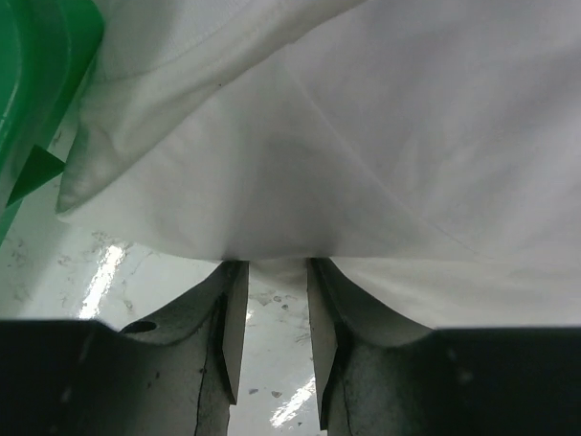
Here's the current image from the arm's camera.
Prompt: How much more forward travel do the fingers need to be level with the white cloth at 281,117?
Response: about 2.7 centimeters

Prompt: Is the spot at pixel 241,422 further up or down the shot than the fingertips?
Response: down

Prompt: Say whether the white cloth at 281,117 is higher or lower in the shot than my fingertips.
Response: higher

